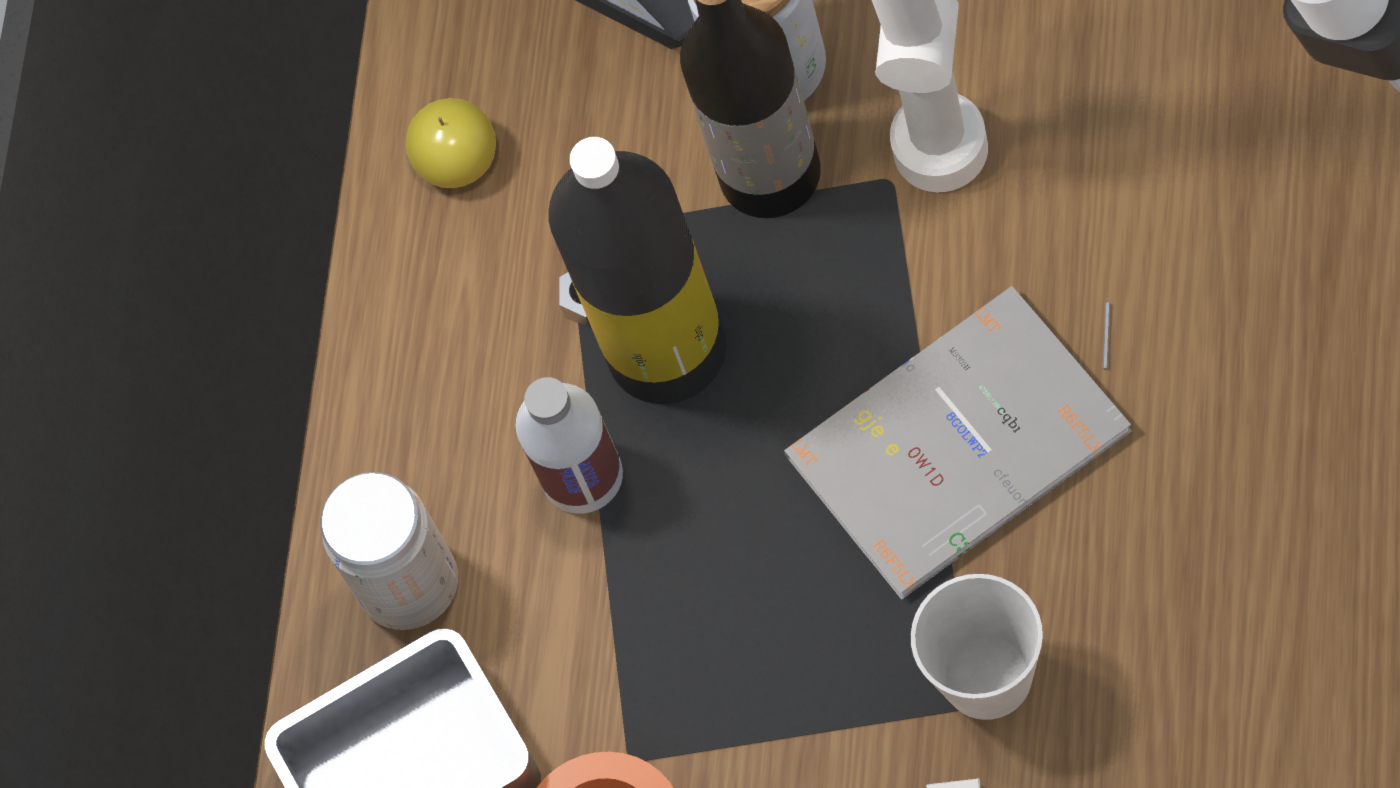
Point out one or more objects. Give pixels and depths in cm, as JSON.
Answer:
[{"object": "jar", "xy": [388, 550], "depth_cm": 280.0}, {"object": "bottle", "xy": [568, 446], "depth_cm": 283.4}]

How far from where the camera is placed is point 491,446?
2.963 m

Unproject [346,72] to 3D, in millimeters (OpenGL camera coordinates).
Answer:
(-321, 292, -3728)

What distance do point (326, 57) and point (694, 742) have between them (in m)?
1.029

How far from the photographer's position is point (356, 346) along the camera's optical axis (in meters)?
3.011

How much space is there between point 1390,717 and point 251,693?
1104 mm

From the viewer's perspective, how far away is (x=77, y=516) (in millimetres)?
3022

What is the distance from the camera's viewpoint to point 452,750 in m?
2.872

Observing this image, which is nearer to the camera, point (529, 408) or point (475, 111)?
point (529, 408)

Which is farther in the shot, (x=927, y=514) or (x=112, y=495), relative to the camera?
(x=112, y=495)

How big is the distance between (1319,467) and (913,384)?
0.292 metres

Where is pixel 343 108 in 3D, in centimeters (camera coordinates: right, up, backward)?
(-32.4, 25.9, -372.2)

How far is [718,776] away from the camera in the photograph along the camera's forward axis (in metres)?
2.838

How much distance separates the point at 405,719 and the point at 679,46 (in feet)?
1.823

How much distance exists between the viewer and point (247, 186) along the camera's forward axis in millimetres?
3428

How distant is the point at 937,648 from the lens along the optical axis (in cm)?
281.5

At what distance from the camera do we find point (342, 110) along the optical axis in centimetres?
371.8
